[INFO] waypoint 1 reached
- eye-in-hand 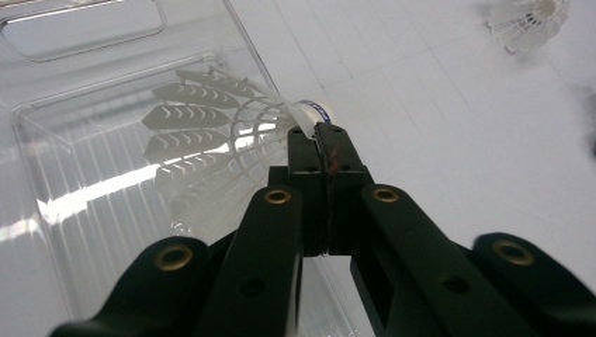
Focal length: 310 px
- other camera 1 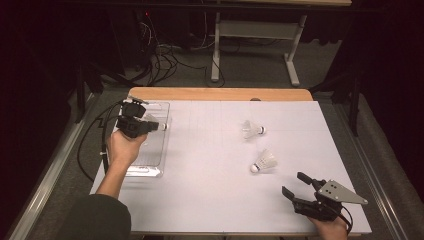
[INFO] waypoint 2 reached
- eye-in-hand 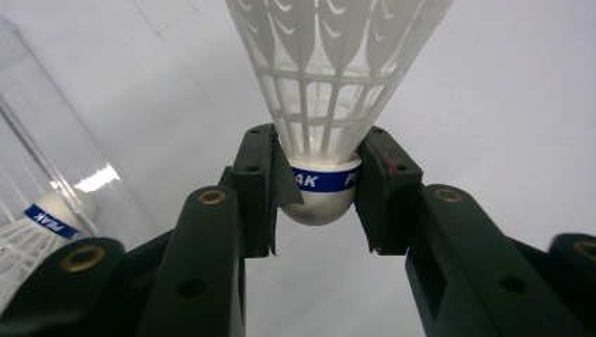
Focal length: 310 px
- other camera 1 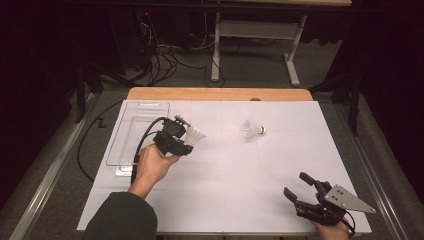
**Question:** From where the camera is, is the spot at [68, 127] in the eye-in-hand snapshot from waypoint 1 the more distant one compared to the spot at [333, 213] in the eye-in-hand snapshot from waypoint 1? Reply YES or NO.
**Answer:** YES

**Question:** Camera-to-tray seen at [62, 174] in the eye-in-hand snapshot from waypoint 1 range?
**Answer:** I'd say 0.206 meters.

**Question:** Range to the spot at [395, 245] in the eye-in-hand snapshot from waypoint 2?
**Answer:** Close to 0.088 meters.

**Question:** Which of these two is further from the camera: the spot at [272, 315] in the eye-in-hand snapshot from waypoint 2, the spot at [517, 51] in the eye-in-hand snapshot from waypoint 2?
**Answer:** The spot at [517, 51] in the eye-in-hand snapshot from waypoint 2 is deeper.

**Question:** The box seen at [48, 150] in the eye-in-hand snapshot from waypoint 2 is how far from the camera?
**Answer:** Maybe 0.182 meters.

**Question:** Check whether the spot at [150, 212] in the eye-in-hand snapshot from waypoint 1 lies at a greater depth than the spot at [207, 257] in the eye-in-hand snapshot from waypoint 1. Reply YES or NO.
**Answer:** YES

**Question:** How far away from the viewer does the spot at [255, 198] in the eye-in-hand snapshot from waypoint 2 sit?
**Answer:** It's about 0.083 meters away.

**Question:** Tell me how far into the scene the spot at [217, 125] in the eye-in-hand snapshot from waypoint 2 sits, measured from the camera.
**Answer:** Estimated at 0.194 meters.

